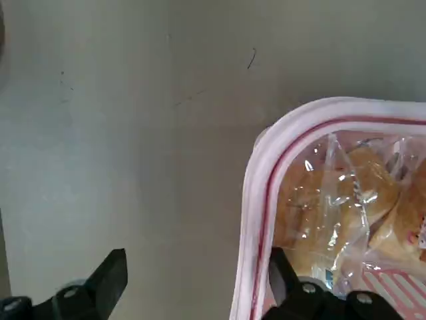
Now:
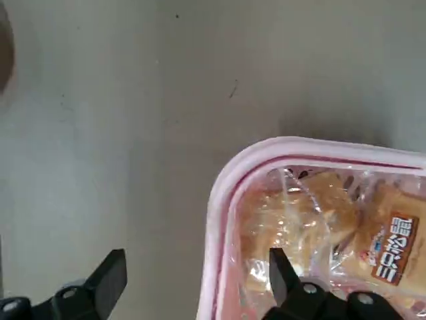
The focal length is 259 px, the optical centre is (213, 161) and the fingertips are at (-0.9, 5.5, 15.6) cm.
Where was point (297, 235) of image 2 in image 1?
[335, 220]
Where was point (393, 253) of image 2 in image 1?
out of view
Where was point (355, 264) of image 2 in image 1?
[398, 248]
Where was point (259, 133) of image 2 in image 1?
[280, 108]
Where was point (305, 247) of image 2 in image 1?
[342, 234]
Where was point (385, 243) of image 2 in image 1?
out of view
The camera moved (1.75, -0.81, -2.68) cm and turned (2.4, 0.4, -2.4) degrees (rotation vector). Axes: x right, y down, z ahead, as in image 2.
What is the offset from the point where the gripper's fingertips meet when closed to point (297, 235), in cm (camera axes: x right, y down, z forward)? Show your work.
Same point in image 1: (335, 220)
Lens distortion: small
Corrected for the turn = (335, 220) rotated by (-2.4, -0.4, 2.4) degrees = (331, 236)
Shift in x = 331 - 297 = 34 px
Pixels from centre = 331 - 213 = 118 px
Depth = (focal length · move right - pixels from centre · move ahead) / shift = (259 · 1.75 - 118 · (-2.68)) / 34 = (453.25 - (-316.24)) / 34 = 769.49 / 34 = 22.6 cm
Right of the camera = (x - centre x) · depth / focal length = (297 - 213) · 22.6 / 259 = 7.3 cm
Down from the camera = (y - centre y) · depth / focal length = (235 - 161) · 22.6 / 259 = 6.5 cm
From the fingertips = (right, down, depth) - fingertips = (7.3, 6.5, 22.6) - (-0.9, 5.5, 15.6) = (8.2, 1.0, 7.0) cm
Between the fingers? no
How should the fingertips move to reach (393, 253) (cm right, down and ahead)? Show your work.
Same point in image 1: out of view, so can't triangulate
Depth by eye ≈ 20.2 cm
Right of the camera ≈ 14.2 cm
Down from the camera ≈ 7.3 cm
From the fingertips = (right, down, depth) - fingertips = (14.2, 7.3, 20.2) - (-0.9, 5.5, 15.6) = (15.1, 1.8, 4.6) cm
Between the fingers? no
